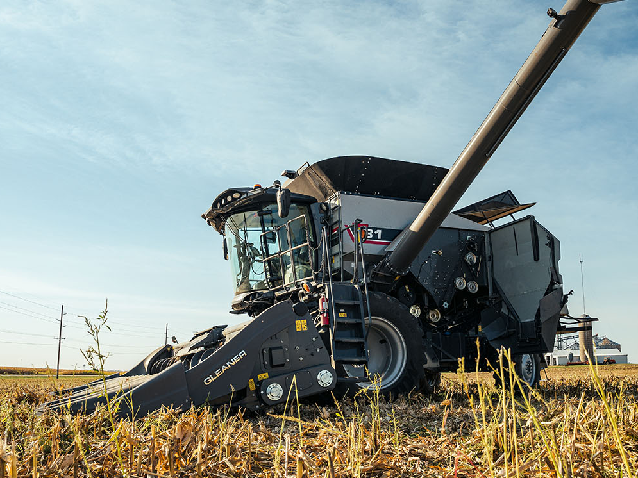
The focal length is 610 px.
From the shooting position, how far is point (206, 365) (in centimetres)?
508

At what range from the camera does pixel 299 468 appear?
1.71m

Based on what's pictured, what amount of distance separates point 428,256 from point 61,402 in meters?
4.92

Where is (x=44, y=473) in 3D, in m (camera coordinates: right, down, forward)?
(-1.02, 0.87, 2.31)

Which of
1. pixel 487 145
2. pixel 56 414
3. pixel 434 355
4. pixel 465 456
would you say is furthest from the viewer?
pixel 434 355

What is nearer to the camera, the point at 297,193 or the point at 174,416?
the point at 174,416

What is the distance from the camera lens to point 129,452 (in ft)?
8.93

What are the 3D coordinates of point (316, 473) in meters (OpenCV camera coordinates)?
(-0.01, 0.90, 2.33)

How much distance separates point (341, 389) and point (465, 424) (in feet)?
5.87

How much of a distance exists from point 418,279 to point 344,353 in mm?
2216

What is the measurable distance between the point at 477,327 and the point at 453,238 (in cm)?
133

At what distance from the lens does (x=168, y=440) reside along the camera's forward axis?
9.24 ft

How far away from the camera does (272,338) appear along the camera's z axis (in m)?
5.34

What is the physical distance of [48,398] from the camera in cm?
649

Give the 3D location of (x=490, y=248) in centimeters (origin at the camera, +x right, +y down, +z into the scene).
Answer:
(255, 14, 891)

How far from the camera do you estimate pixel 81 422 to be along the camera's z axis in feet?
11.4

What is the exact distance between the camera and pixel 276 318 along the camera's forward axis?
17.7ft

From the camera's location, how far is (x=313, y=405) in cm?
579

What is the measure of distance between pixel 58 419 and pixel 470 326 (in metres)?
6.47

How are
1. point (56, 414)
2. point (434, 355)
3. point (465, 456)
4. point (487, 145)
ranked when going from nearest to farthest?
point (465, 456), point (56, 414), point (487, 145), point (434, 355)

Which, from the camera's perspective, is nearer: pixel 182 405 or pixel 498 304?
pixel 182 405

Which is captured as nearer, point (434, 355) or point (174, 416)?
point (174, 416)

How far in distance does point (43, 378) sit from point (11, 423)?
19690 mm
